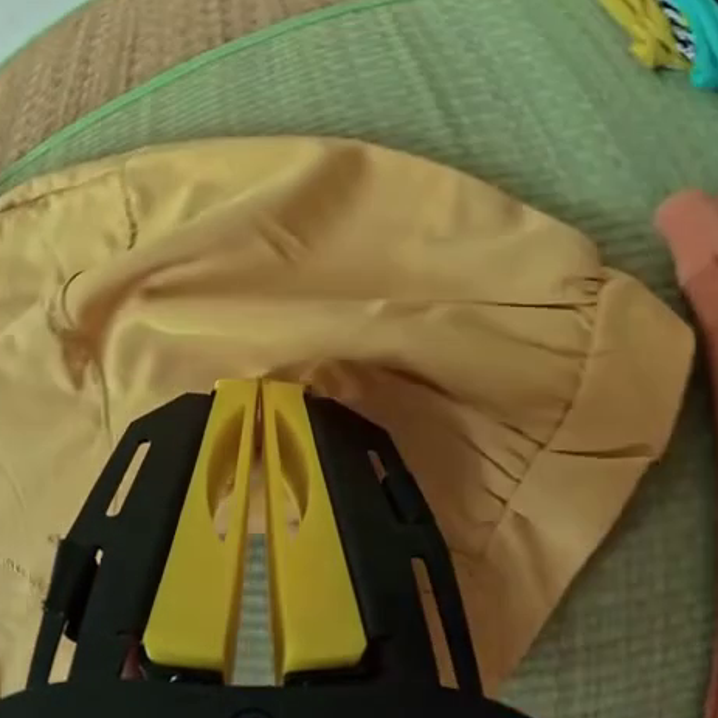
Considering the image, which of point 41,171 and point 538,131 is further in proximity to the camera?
point 41,171

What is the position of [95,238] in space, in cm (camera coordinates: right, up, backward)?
(-15.9, 8.0, -22.9)

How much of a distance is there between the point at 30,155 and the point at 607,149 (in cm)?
42.5

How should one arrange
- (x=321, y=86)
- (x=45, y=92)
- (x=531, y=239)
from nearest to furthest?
1. (x=531, y=239)
2. (x=321, y=86)
3. (x=45, y=92)

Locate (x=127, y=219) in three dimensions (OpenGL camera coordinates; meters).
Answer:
(-0.129, 0.084, -0.220)

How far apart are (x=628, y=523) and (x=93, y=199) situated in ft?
1.054

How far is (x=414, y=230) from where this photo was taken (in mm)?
177

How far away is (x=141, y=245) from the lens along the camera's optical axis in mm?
183

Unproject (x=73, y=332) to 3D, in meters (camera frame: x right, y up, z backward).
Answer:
(-0.143, 0.016, -0.186)

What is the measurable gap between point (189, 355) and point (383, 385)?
0.085 meters

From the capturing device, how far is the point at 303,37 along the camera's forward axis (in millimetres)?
247

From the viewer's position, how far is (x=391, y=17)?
0.237 meters

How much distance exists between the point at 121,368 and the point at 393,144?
17.5cm

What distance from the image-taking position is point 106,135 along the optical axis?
0.865 ft

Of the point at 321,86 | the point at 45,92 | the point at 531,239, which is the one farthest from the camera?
the point at 45,92

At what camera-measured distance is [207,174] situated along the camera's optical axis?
0.205 m

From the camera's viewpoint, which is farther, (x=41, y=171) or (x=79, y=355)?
(x=41, y=171)

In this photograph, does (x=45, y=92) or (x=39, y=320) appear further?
(x=45, y=92)

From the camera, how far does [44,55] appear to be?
0.341m

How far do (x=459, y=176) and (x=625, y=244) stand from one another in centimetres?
7.8

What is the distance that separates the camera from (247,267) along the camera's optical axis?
0.183 metres

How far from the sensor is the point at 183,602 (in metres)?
0.058

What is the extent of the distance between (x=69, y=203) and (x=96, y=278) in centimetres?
10.7
